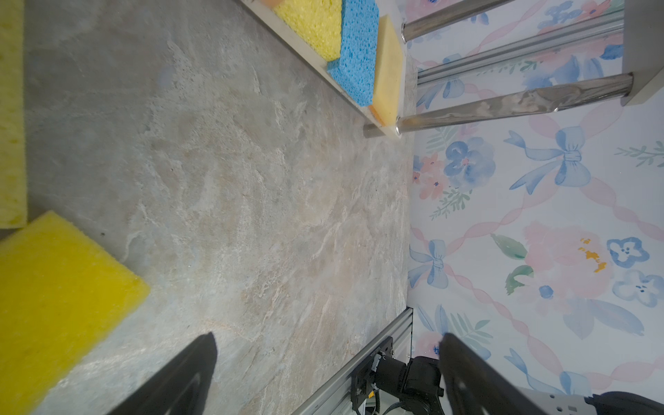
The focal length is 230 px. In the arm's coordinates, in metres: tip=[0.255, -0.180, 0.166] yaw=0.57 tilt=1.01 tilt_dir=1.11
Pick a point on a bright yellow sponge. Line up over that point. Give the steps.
Bright yellow sponge: pixel (54, 294)
Going straight down, the gripper lands at: (166, 279)
Error right in the image ≈ -0.061 m
Error up in the image ≈ 0.009 m (measured in the arm's xy plane; from this camera angle, the point appears below the landing spot)
Image right, in the arm's axes = (cos(yaw), sin(yaw)) = (cos(0.57), sin(0.57)) = (0.842, 0.540)
Image up, in the arm's axes = (-sin(yaw), cos(yaw)) = (-0.540, 0.842)
Move = error right × image right + error up × image up = -0.061 × (0.842, 0.540) + 0.009 × (-0.540, 0.842) = (-0.056, -0.025) m
Goal = tip + move = (0.255, -0.180) + (-0.056, -0.025) = (0.199, -0.205) m
Length of the move = √((-0.056)² + (-0.025)²) = 0.061 m
Lined up before the move (within 0.02 m)? 0.061 ≥ 0.02, so no
